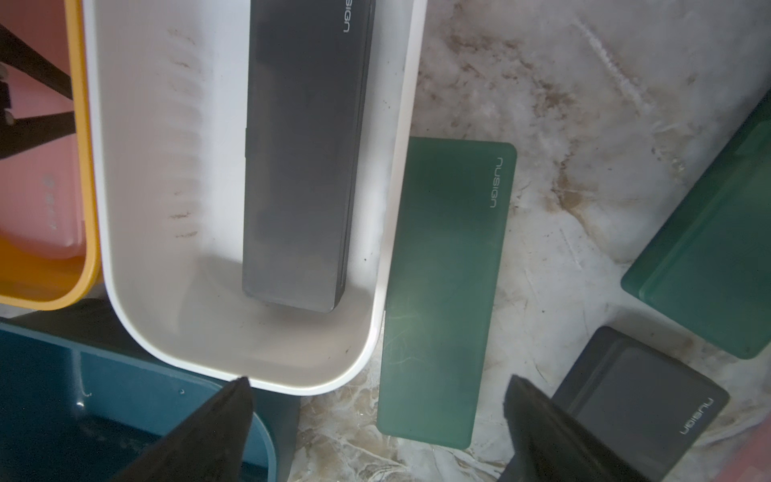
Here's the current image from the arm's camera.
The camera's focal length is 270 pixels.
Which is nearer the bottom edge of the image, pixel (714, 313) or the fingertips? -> The fingertips.
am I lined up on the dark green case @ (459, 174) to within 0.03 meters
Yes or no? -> No.
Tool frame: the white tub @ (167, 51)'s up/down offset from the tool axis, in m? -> Up by 0.110 meters.
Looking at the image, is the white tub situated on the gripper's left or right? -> Left.
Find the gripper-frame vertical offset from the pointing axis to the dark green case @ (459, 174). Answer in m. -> Up by 0.048 meters.
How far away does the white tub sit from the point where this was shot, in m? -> 0.166 meters.
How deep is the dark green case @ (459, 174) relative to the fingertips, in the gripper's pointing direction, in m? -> 0.097 meters.
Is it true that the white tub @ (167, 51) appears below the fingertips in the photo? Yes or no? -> No.
